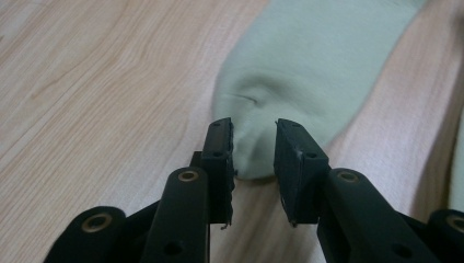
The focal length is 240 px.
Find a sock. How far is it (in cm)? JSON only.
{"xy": [302, 67], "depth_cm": 11.6}
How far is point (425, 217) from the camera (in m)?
0.100
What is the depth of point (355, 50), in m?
0.130
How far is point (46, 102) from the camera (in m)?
0.144
